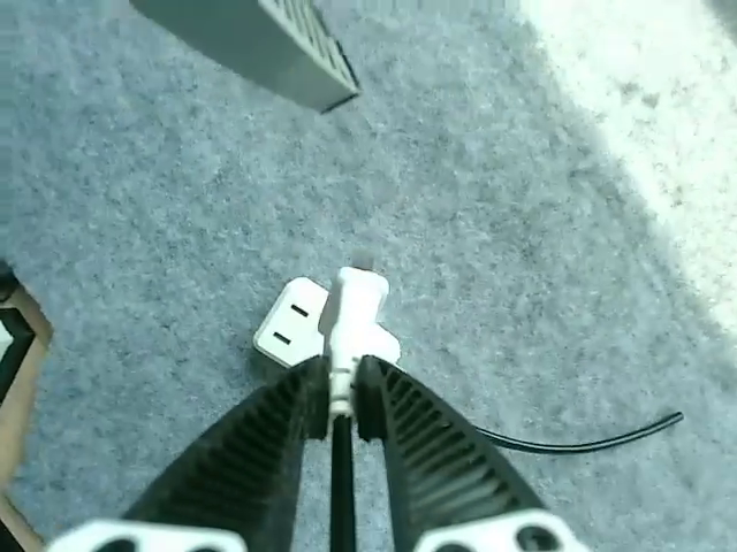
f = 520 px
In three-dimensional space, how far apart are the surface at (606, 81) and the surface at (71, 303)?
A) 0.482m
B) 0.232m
B
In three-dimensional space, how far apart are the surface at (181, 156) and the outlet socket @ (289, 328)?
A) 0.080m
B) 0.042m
A
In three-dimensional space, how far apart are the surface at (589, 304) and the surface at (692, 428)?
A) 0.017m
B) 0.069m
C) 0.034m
B
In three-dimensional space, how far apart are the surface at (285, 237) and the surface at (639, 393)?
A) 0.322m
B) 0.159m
B
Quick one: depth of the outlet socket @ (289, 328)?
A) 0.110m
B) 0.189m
B
